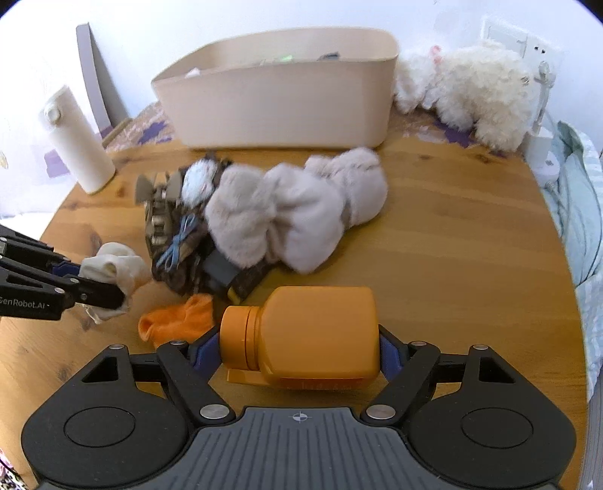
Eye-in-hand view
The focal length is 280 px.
From the camera's point of view, is the orange bottle or the cream storage bin farther away?
A: the cream storage bin
B: the orange bottle
Answer: A
Tell me the width of the orange bottle in the real world.
A: 380 millimetres
B: 44 millimetres
C: 186 millimetres
D: 91 millimetres
Answer: B
Please compute the straight-line distance between the white fluffy plush toy at pixel x=479, y=90 and the orange bottle at pixel x=309, y=335.
A: 360 millimetres
B: 172 millimetres
C: 40 millimetres
D: 83 millimetres
Answer: A
